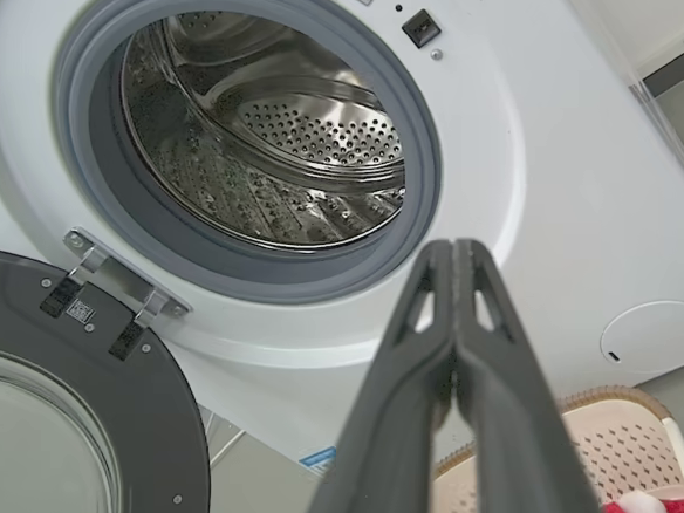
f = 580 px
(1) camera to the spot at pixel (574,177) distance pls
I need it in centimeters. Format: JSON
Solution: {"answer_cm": 46.1}
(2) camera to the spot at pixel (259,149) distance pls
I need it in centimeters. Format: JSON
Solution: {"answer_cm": 98.2}
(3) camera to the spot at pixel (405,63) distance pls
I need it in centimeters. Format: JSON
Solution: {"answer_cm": 44.9}
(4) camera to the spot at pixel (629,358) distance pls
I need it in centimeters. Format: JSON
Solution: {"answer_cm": 59.2}
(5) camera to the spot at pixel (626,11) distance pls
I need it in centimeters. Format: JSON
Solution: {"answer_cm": 88.7}
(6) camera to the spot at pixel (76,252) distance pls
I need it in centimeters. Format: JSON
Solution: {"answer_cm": 65.1}
